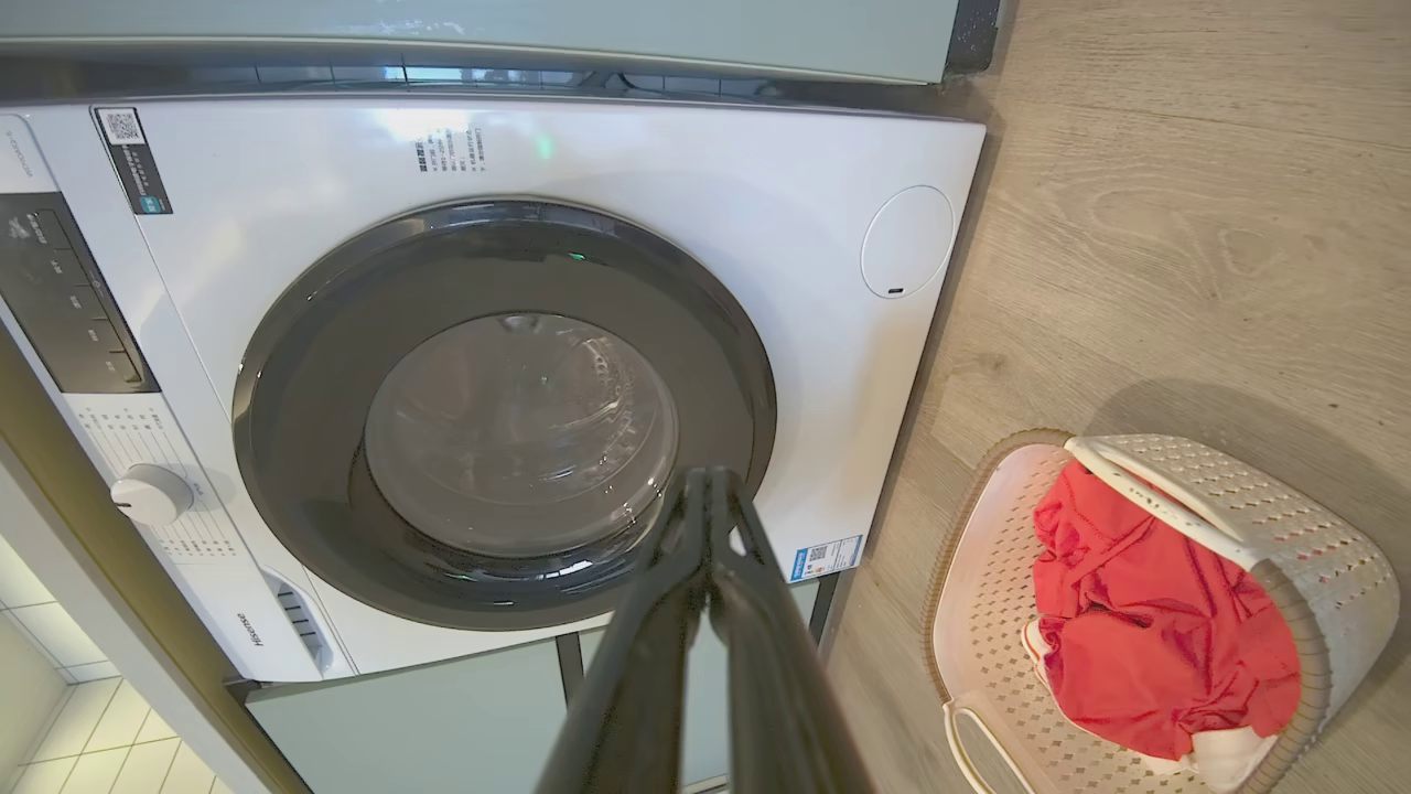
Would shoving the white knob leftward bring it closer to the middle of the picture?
no
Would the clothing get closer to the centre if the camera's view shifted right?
yes
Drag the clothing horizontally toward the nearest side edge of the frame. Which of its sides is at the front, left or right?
right
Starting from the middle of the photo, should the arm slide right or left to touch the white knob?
left
